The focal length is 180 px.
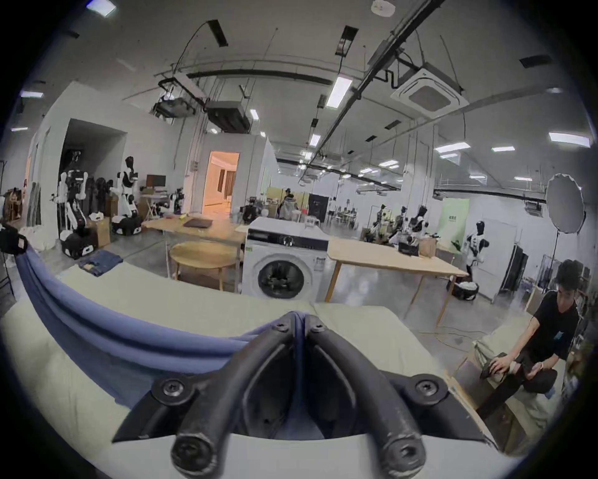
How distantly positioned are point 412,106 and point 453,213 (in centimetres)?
292.3

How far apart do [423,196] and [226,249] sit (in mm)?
6474

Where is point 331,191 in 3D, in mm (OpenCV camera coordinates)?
(1431, -2122, 7556)

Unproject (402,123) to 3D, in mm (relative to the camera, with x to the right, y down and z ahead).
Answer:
(4252, -4753, 5426)

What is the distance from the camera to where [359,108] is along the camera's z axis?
5.375 m

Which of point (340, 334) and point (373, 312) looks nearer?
point (340, 334)

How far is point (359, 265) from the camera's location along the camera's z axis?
121.8 cm

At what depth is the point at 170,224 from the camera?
50.74 inches

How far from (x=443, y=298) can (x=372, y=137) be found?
27.047 feet

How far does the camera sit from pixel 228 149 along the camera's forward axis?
5.358m

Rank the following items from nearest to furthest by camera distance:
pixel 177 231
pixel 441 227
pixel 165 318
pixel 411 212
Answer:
1. pixel 165 318
2. pixel 177 231
3. pixel 441 227
4. pixel 411 212

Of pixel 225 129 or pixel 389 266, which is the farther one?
pixel 225 129

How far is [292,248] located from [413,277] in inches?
131.72

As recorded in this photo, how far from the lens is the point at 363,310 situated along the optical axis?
872mm

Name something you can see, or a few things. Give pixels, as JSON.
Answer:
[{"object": "person", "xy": [548, 336]}]

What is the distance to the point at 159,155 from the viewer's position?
3926 millimetres

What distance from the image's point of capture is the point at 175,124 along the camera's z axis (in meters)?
4.198

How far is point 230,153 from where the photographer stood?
541.2cm
